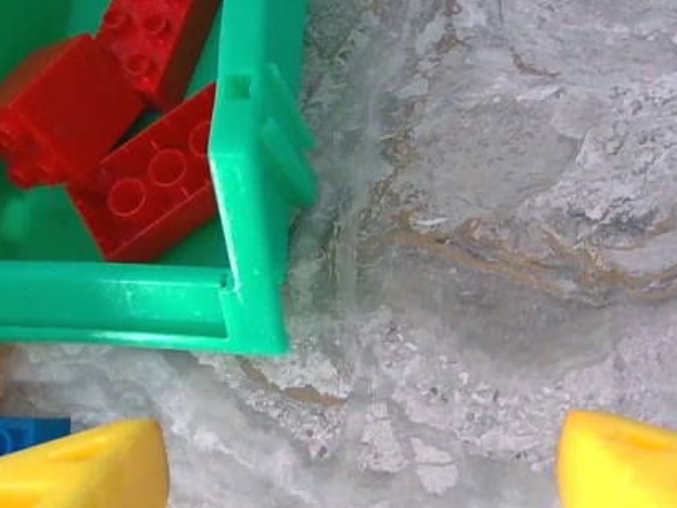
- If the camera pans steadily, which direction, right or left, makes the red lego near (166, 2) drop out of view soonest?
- right
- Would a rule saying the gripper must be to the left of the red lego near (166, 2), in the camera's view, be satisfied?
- no
